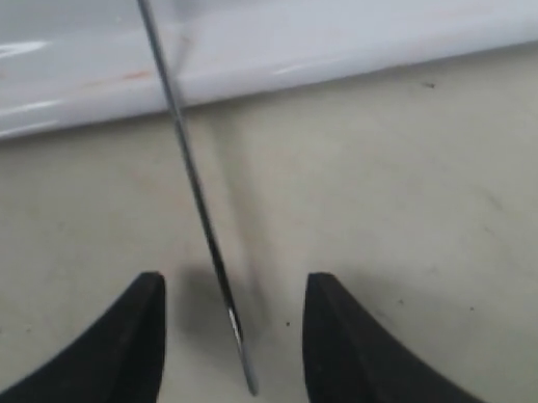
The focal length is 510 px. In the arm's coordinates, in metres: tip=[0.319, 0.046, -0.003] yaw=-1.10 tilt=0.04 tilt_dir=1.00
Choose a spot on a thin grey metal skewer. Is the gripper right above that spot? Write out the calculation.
Thin grey metal skewer: pixel (205, 216)
Going straight down, the gripper lands at: (237, 283)
Offset right in the image ≈ -0.009 m
Offset up in the image ≈ 0.018 m
Image right, in the arm's axes = (cos(yaw), sin(yaw)) = (cos(-1.10), sin(-1.10)) = (0.454, -0.891)
Image up, in the arm's axes = (-sin(yaw), cos(yaw)) = (0.891, 0.454)
Move = offset right · image right + offset up · image up = -0.009 · (0.454, -0.891) + 0.018 · (0.891, 0.454) = (0.012, 0.016) m
Goal = tip + move = (0.319, 0.046) + (0.012, 0.016) = (0.331, 0.062) m
Distance to move = √(0.012² + 0.016²) = 0.02000 m
Lined up (within 0.02 m)? 0.02000 ≥ 0.02, so no
